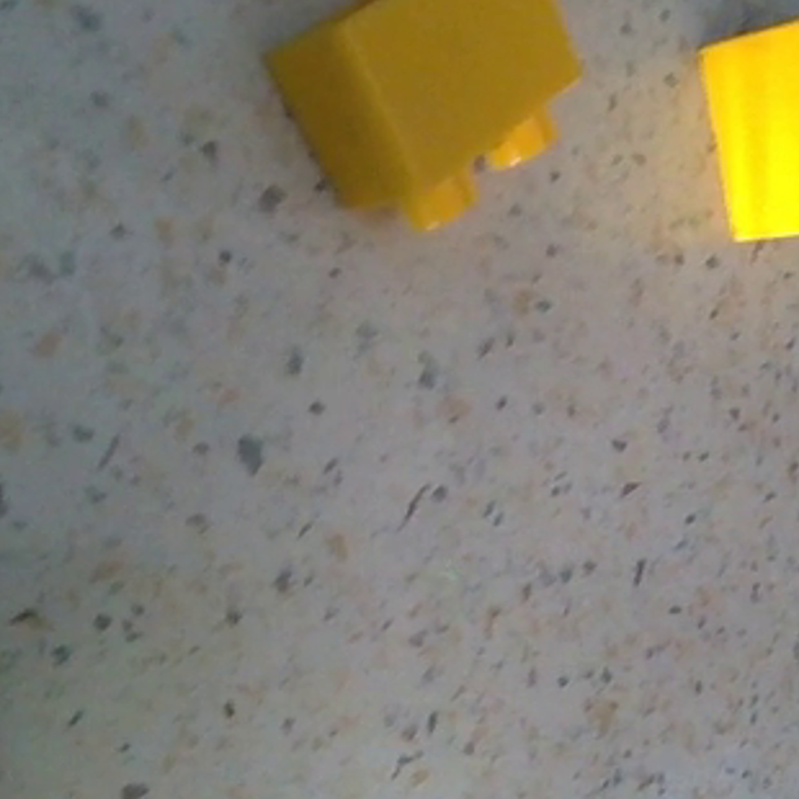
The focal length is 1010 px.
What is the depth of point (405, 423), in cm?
13.0
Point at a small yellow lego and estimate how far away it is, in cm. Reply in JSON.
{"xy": [431, 76], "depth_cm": 10.8}
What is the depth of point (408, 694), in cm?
13.5
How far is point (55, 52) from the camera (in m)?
0.10
